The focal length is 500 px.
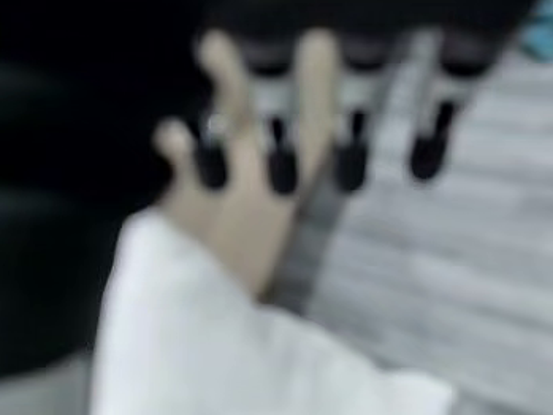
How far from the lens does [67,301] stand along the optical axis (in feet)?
0.246

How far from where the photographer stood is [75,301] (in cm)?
7.6

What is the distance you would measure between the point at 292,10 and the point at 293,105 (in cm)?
8.2

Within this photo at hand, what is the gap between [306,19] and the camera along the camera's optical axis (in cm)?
8.5

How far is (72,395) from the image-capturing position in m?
0.083

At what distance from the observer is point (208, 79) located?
0.236 feet

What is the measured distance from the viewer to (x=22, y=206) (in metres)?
0.066

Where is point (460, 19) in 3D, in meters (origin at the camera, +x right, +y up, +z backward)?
(0.032, 0.032, -0.087)

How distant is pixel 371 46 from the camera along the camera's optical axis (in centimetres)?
14.5

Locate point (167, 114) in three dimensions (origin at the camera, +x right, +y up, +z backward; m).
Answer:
(-0.014, 0.012, -0.070)

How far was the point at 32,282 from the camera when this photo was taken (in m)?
0.071

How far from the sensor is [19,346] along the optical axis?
0.074 m

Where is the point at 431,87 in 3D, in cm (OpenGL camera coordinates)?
(4.0, 3.0, -12.8)
